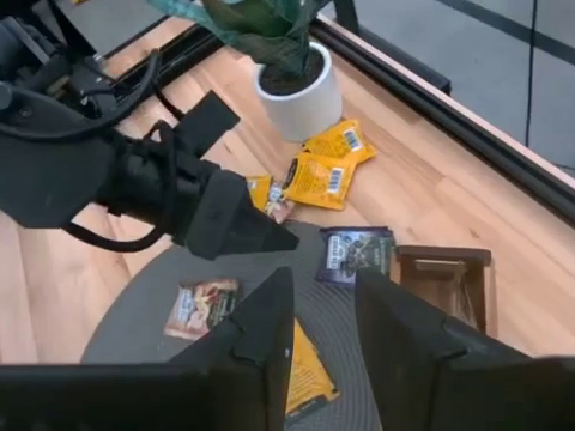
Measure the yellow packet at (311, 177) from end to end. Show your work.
Physical size ≈ 7.0 cm
Endpoints: (289, 173), (347, 185)
Apparent size = √((347 - 289)² + (185 - 173)²) = 59 px
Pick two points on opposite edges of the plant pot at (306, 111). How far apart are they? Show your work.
Physical size ≈ 8.5 cm
Endpoints: (266, 110), (334, 78)
Apparent size = √((334 - 266)² + (110 - 78)²) = 75 px
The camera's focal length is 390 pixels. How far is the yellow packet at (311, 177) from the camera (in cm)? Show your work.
Depth = focal length × physical size / apparent size = 390 × 7.0 / 59 = 46.3 cm
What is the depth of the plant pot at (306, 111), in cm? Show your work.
Depth = focal length × physical size / apparent size = 390 × 8.5 / 75 = 44.2 cm
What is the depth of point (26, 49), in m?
0.235
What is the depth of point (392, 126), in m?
0.454
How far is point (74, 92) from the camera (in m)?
0.604
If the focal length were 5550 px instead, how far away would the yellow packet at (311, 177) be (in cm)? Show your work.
Depth = focal length × physical size / apparent size = 5550 × 7.0 / 59 = 658.5 cm
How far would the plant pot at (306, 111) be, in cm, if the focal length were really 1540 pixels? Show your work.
Depth = focal length × physical size / apparent size = 1540 × 8.5 / 75 = 174.5 cm
